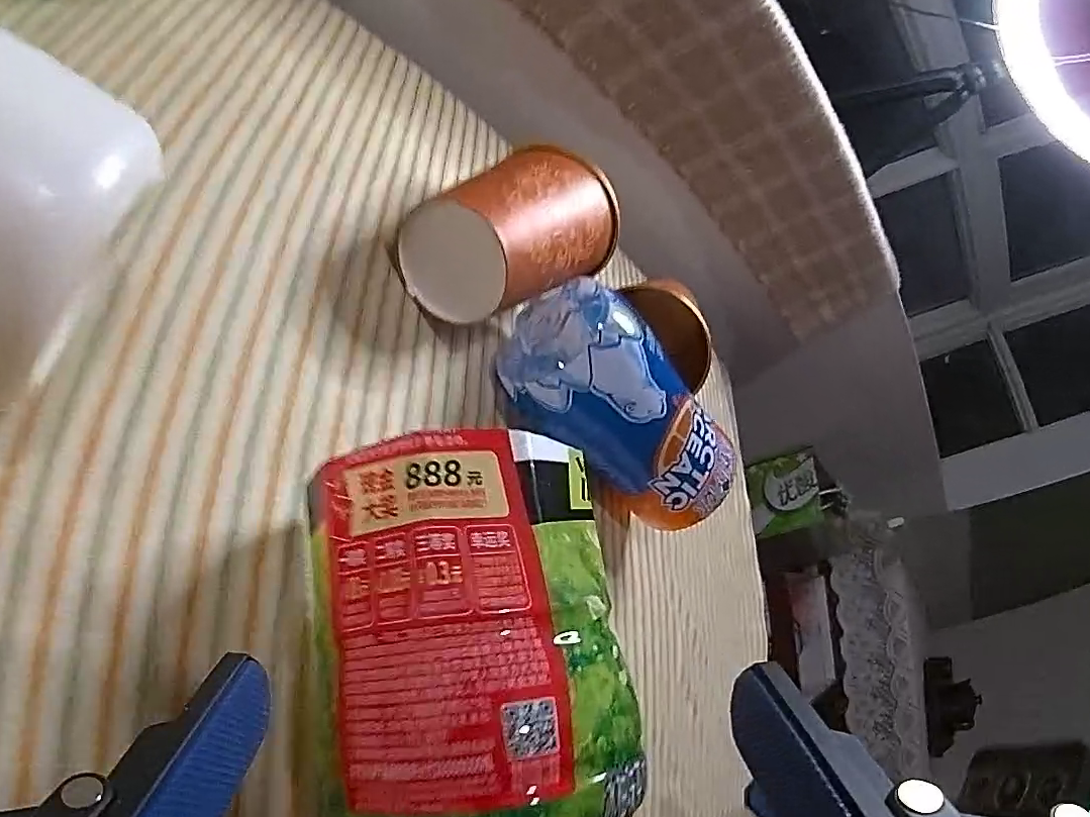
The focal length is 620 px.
- depth of the red label: 0.121 m
- the red label grip opening: 0.047 m
